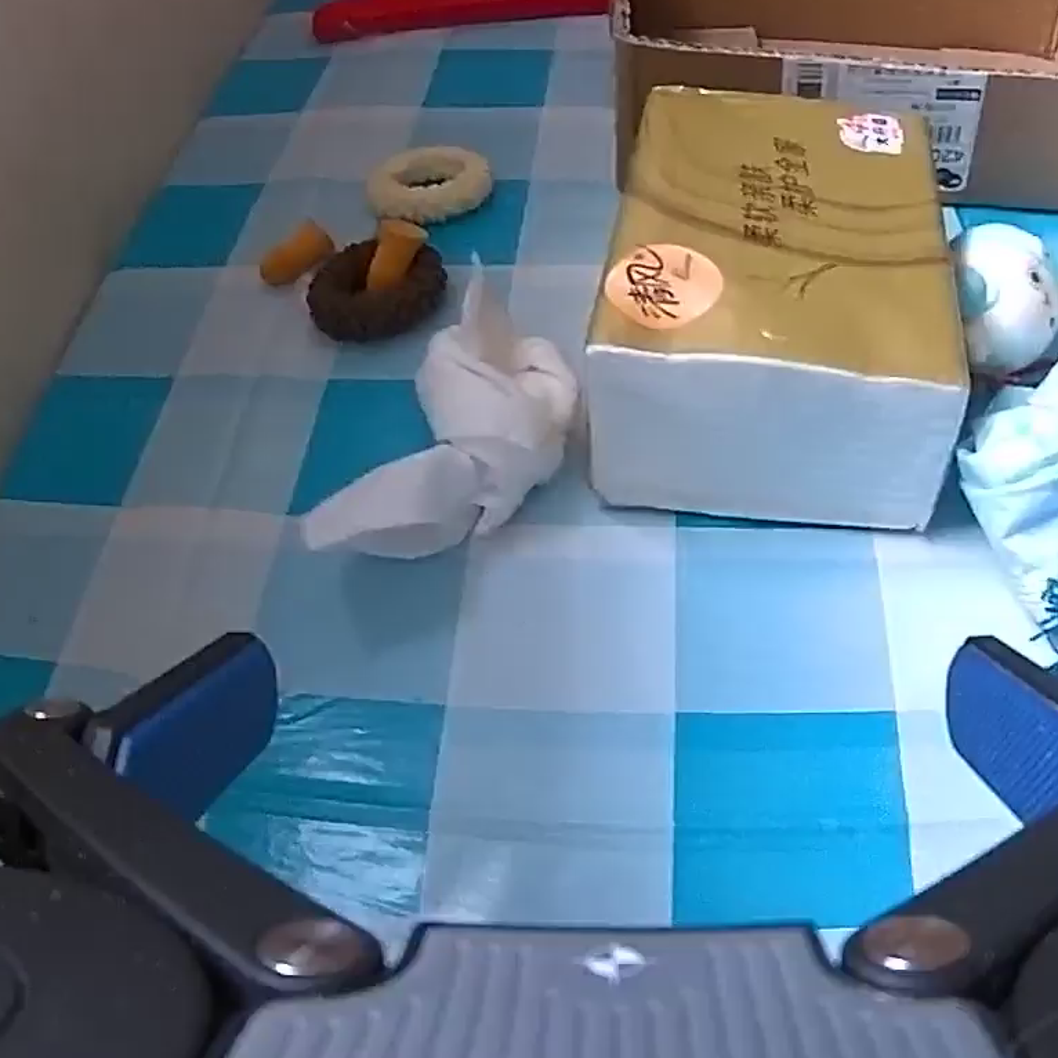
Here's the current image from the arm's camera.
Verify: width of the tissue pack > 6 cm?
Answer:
yes
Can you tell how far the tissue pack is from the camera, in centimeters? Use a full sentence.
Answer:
The tissue pack sits 24.6 cm from the camera.
